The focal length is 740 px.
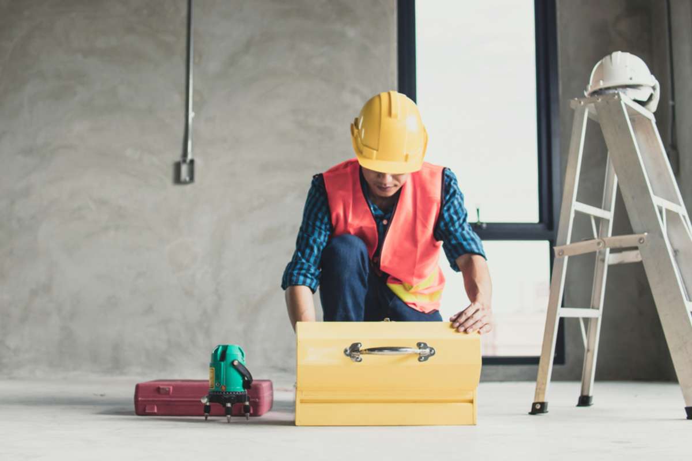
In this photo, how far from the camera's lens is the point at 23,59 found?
4266 mm

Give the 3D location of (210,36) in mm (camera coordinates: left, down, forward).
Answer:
(782, -1125, 4285)

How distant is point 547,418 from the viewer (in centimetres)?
211

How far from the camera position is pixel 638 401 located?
108 inches

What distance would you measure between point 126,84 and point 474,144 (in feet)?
6.70

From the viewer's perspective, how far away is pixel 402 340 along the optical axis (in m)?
1.82

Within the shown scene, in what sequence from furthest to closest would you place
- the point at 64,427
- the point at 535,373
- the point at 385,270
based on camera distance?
the point at 535,373
the point at 385,270
the point at 64,427

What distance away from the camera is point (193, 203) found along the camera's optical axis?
13.8ft

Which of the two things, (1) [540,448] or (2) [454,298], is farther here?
(2) [454,298]

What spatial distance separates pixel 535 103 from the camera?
4395mm

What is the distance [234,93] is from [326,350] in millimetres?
2740

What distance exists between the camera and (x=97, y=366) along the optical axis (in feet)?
13.3

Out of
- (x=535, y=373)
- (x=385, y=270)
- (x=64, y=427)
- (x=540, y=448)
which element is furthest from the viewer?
(x=535, y=373)

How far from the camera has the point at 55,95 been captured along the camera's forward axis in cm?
425

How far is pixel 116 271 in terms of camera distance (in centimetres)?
414

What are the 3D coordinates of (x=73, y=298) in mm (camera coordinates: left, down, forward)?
(1514, 377, 4121)

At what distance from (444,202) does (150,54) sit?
103 inches

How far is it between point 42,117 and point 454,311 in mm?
2599

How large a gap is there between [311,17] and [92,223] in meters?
1.72

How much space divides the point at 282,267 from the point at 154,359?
0.87 meters

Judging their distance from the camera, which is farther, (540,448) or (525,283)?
(525,283)

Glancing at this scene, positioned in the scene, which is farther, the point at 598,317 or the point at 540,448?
the point at 598,317

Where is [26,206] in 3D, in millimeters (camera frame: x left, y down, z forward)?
(1801, -138, 4184)
